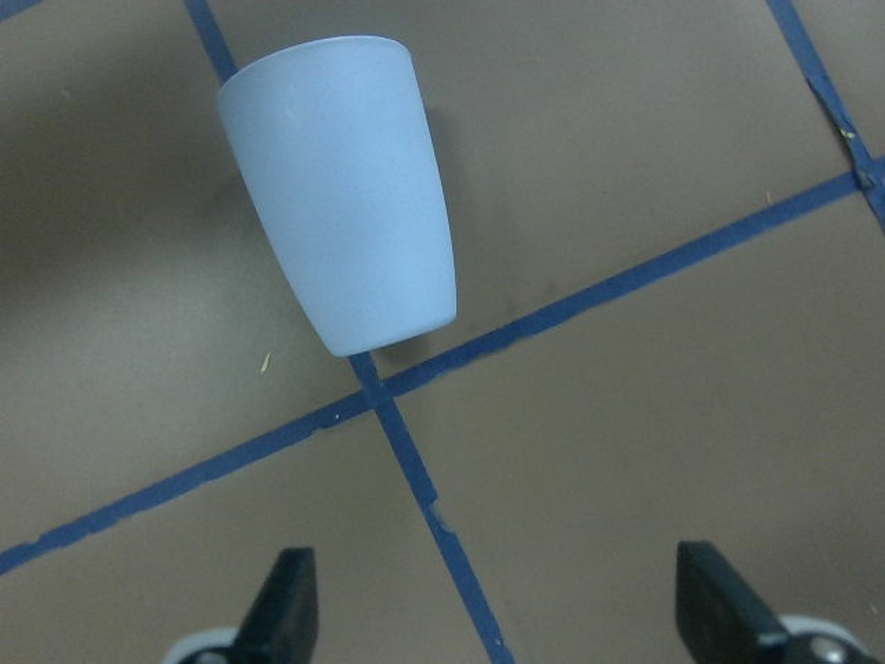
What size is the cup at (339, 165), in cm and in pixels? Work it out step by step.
Real size ≈ 10.6 cm
Opposite edges: (302, 45), (395, 340)
Size in pixels = √((395 − 302)² + (340 − 45)²) = 309 px
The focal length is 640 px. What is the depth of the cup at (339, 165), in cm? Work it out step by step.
Depth = focal length × real size / size in pixels = 640 × 10.6 / 309 = 22.0 cm
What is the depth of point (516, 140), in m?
0.290
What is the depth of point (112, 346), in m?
0.297
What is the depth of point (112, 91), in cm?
30.0
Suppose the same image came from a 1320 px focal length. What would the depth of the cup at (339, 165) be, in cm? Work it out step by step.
Depth = focal length × real size / size in pixels = 1320 × 10.6 / 309 = 45.3 cm
